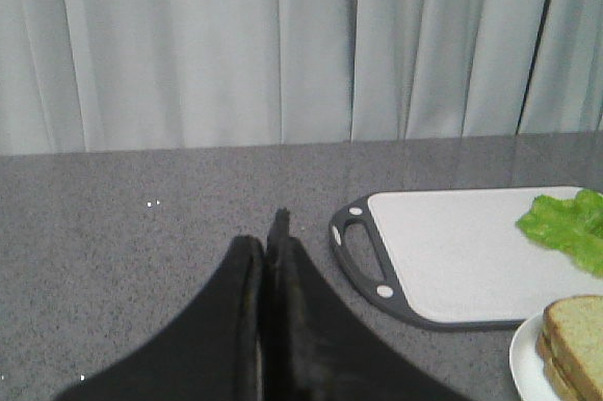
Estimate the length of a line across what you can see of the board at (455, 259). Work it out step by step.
Actual size ~ 24.1 cm
Opposite edges: (339, 264), (566, 256)
Size in pixels = sqrt((566 - 339)**2 + (264 - 256)**2) = 227 px
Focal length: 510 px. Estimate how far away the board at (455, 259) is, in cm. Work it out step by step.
Distance from the camera = focal length * actual size / size in pixels = 510 * 24.1 / 227 = 54.1 cm
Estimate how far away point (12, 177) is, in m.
0.746
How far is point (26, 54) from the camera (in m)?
0.740
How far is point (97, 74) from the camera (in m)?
0.761
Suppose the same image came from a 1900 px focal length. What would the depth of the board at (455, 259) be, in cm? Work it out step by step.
Distance from the camera = focal length * actual size / size in pixels = 1900 * 24.1 / 227 = 201.7 cm
